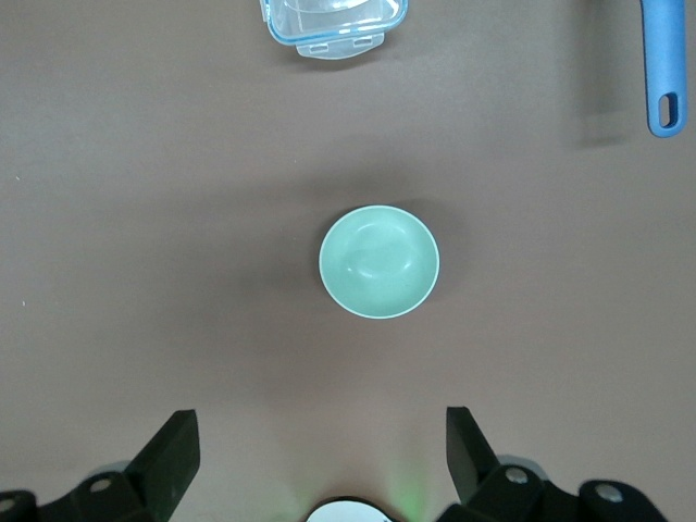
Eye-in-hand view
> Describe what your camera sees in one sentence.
A mint-green bowl sits on a plain grey-brown surface between a clear lidded container with blue trim at the top and a blue handle at the top right, with dark gripper fingers at the bottom.
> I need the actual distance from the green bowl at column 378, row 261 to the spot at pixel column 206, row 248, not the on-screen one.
About 22.1 cm
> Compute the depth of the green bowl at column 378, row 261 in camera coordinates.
About 51.4 cm
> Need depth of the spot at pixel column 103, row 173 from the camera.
About 51.6 cm
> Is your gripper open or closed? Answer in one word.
Open
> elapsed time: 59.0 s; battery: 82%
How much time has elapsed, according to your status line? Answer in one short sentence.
The elapsed time is 59.0 s.
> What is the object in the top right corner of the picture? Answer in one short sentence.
It is a blue handle with a hole near its end.
